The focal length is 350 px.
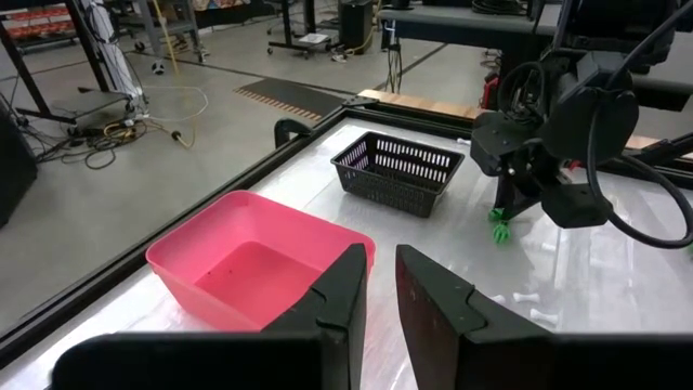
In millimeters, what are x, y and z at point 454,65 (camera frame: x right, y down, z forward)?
(1138, -1443, 3801)

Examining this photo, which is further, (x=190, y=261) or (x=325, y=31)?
(x=325, y=31)

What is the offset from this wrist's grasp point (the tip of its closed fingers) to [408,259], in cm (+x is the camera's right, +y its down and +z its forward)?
(0.5, -0.3, -1.7)

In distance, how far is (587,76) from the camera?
25.7 centimetres

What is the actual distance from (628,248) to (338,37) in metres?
4.469

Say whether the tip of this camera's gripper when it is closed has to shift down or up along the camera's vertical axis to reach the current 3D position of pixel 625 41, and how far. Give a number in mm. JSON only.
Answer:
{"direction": "up", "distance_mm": 147}

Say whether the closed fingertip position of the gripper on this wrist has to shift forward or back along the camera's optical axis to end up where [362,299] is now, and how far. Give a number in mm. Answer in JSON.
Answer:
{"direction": "back", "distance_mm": 35}

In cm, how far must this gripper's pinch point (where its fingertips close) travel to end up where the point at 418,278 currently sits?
2.9

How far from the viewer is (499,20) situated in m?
0.840

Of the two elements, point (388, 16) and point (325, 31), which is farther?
point (325, 31)

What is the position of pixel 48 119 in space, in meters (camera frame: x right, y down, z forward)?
(-2.280, -0.594, 2.622)

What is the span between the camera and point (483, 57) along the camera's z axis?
159.43 inches

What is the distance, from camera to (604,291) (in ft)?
1.166

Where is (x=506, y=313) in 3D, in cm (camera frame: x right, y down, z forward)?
(2.9, 2.1, 6.4)

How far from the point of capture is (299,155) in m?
0.596

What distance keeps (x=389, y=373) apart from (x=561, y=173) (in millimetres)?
267

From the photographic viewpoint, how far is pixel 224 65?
158.92 inches

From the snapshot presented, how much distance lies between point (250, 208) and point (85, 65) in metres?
4.608

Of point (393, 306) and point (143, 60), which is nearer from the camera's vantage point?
point (393, 306)

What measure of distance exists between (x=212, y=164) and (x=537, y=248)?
2.185m

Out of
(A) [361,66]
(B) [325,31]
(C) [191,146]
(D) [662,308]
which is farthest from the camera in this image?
(B) [325,31]

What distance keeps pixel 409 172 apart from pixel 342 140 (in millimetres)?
163

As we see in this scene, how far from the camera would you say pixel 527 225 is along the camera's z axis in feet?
1.443

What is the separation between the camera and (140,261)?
390mm

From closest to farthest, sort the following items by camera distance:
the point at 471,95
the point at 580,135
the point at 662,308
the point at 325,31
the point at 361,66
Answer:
the point at 580,135 < the point at 662,308 < the point at 471,95 < the point at 361,66 < the point at 325,31

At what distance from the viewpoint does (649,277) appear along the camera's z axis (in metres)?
0.370

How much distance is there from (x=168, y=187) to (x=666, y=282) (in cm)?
220.1
